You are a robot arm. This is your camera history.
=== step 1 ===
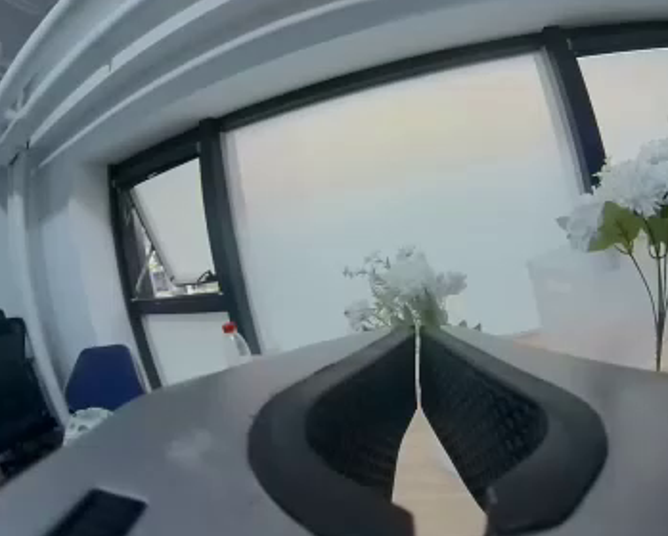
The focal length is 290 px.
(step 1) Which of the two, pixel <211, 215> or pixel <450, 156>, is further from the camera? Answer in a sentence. Seen from the camera, of pixel <211, 215> and pixel <450, 156> the further one is pixel <211, 215>.
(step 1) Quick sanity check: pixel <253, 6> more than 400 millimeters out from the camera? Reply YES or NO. YES.
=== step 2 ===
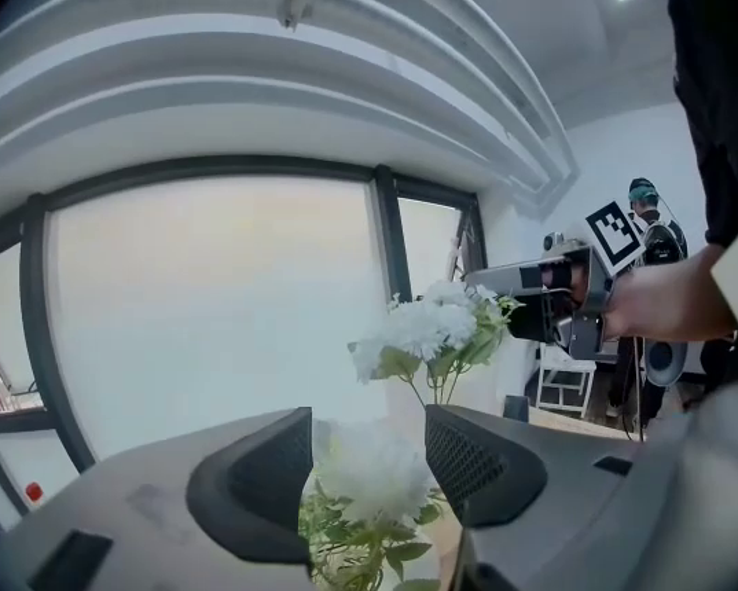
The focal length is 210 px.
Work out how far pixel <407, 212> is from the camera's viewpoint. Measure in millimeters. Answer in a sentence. Measured from the camera, pixel <407, 212> is 1238 millimeters away.
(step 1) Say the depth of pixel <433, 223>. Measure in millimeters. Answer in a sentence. The camera is separated from pixel <433, 223> by 1088 millimeters.
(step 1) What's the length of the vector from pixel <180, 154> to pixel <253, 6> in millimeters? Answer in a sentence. Measured in 3D, the distance from pixel <180, 154> to pixel <253, 6> is 826 millimeters.
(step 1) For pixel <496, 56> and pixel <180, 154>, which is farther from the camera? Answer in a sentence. In terms of distance to the camera, between pixel <496, 56> and pixel <180, 154> the larger belongs to pixel <180, 154>.
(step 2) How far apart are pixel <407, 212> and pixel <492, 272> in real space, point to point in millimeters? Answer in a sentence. The estimated distance from pixel <492, 272> to pixel <407, 212> is 1167 millimeters.
